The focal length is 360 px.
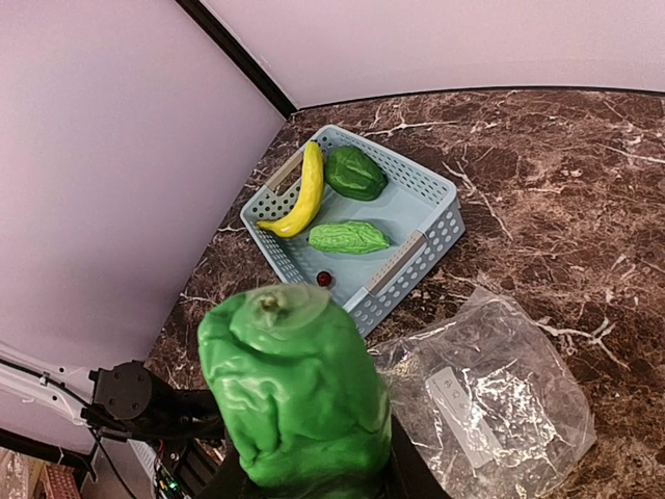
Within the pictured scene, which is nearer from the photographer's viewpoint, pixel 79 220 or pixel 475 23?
pixel 475 23

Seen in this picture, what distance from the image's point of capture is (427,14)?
18.42 inches

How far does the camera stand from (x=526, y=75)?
469mm

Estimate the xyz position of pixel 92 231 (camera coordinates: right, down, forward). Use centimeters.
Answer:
(-44.8, -3.7, 59.5)

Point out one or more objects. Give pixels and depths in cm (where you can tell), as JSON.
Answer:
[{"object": "light-blue slotted plastic basket", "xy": [416, 251], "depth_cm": 35.3}, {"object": "yellow plastic banana", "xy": [302, 191], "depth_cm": 51.6}, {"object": "small clear crinkly zip-top bag", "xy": [509, 386]}, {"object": "dark green bell pepper", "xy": [355, 173], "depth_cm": 50.0}]

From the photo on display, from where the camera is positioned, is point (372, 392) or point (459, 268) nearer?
point (372, 392)

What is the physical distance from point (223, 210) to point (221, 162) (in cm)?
11.2

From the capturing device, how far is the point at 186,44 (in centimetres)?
66.8

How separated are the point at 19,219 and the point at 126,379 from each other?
45.6cm

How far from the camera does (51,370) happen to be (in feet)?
0.97

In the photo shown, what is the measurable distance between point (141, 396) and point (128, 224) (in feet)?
1.57

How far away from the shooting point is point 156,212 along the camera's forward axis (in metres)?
0.69

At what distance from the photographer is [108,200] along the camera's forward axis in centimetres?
61.0

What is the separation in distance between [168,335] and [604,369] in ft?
2.33

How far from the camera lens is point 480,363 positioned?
0.33 metres

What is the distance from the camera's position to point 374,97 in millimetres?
710

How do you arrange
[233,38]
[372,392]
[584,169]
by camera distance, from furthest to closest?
[233,38], [584,169], [372,392]

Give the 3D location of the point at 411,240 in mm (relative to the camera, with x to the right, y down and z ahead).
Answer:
(89, -10, 349)
